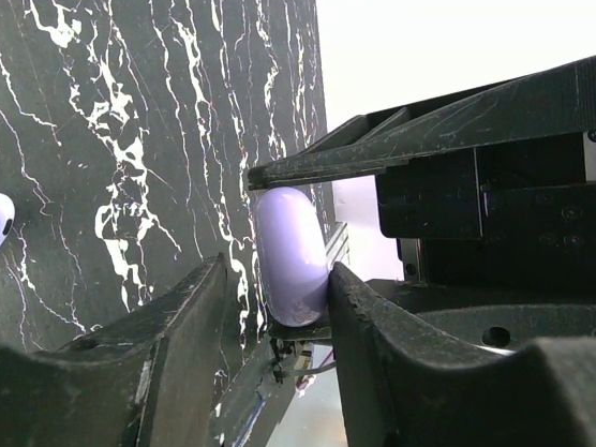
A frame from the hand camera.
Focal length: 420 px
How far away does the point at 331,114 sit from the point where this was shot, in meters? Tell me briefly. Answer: The z-distance from the camera to the point at 331,114 is 0.755 meters.
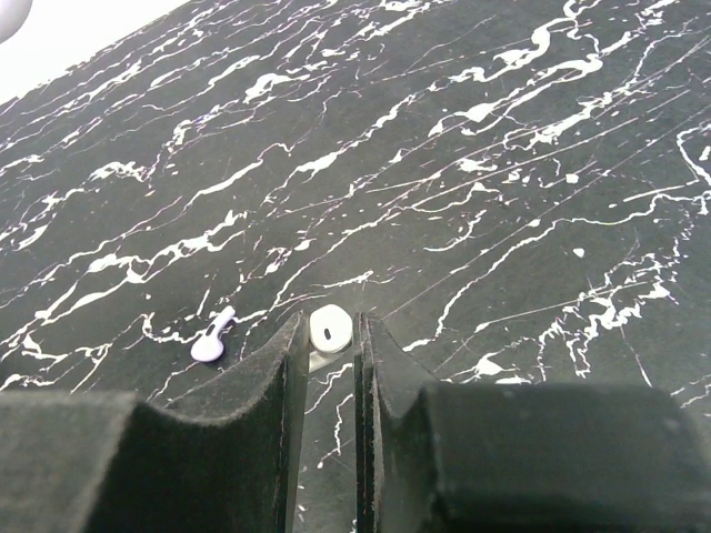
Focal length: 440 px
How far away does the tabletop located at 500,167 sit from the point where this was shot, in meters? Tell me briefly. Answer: The z-distance from the camera to the tabletop located at 500,167 is 0.252 meters.
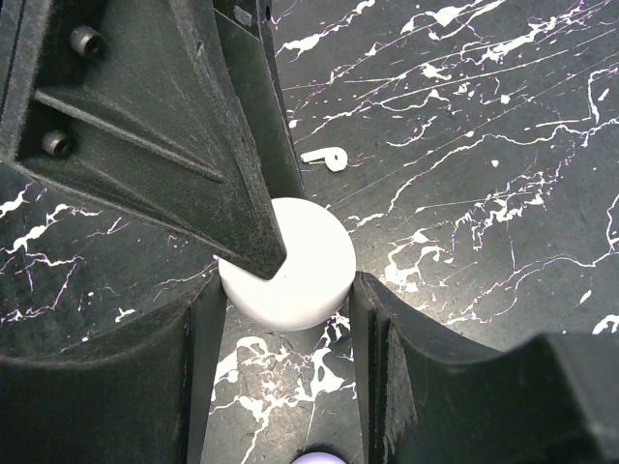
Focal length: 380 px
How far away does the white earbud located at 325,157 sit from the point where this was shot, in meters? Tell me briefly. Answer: The z-distance from the camera to the white earbud located at 325,157 is 0.271 meters.
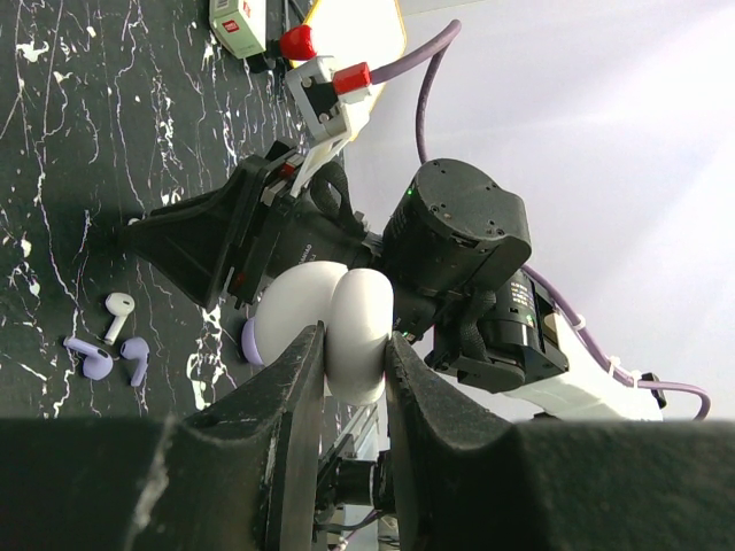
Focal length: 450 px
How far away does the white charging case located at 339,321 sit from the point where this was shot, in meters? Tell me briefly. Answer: The z-distance from the camera to the white charging case located at 339,321 is 0.139 meters.
